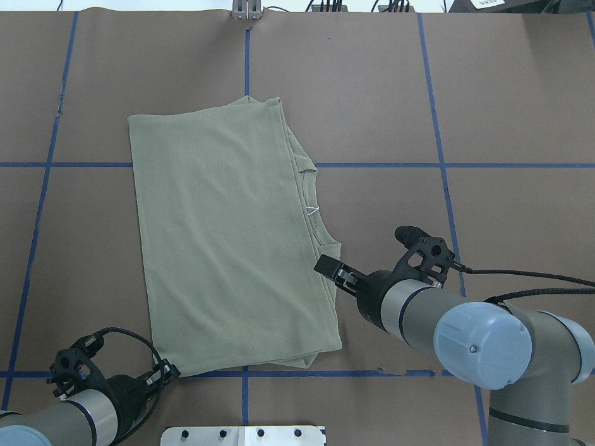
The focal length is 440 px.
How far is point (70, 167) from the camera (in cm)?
89.3
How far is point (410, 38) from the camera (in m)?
1.02
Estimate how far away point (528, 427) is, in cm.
44.7
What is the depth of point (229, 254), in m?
0.82
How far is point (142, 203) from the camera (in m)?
0.86
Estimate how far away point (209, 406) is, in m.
0.74
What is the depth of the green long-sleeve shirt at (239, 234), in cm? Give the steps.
Endpoints: (225, 103), (253, 366)
Actual size ≈ 52.8 cm
Size in pixels = √((253 - 225)² + (366 - 103)²) = 264 px
Depth = focal length × actual size / size in pixels = 440 × 52.8 / 264 = 88.0 cm
